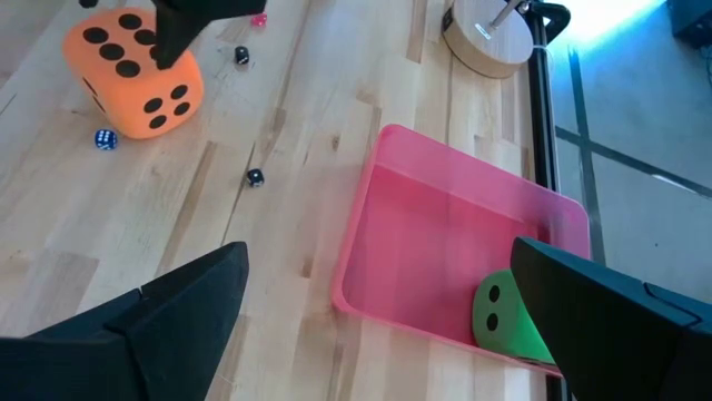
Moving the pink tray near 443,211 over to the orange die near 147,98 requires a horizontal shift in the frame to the left.
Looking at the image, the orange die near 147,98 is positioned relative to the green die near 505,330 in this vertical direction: up.
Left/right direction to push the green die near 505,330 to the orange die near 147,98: left.
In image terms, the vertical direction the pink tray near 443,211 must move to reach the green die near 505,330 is down.
